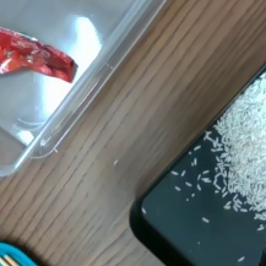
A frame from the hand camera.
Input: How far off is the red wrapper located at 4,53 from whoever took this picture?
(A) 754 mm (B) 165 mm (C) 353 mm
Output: C
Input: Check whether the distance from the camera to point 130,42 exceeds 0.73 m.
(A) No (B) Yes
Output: A
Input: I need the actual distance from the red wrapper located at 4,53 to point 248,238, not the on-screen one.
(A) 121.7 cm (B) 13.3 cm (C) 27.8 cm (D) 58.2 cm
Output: C
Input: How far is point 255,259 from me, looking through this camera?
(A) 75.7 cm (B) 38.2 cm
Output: B
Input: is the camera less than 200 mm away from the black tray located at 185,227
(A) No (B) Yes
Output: A
